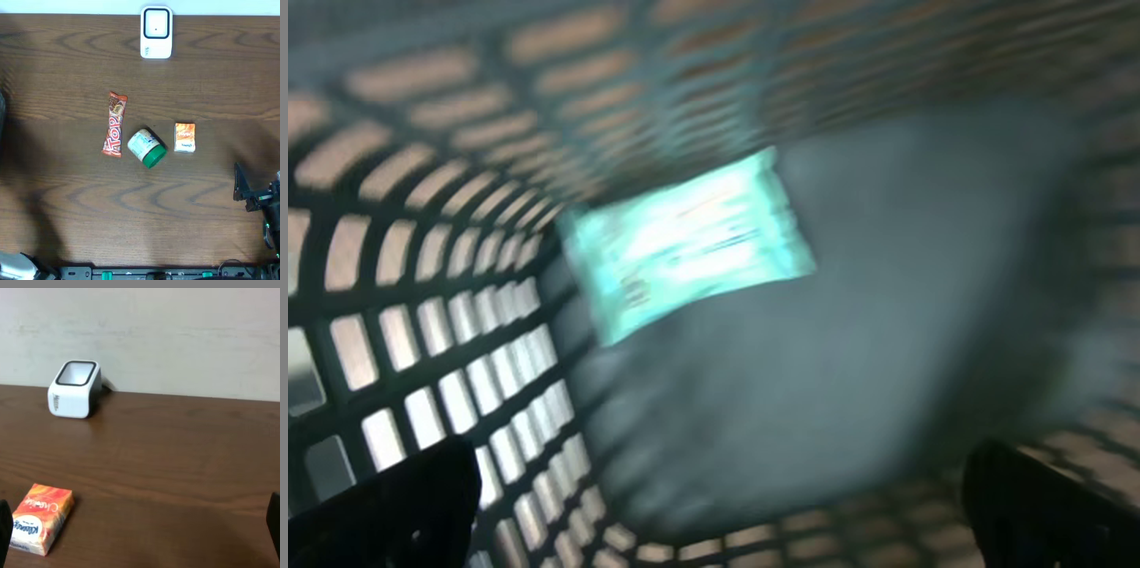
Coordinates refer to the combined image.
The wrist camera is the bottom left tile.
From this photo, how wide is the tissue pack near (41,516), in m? 0.054m
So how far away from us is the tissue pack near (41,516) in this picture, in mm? 267mm
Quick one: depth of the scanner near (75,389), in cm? 49.2cm
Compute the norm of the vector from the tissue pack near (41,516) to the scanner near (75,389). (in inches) 11.1in
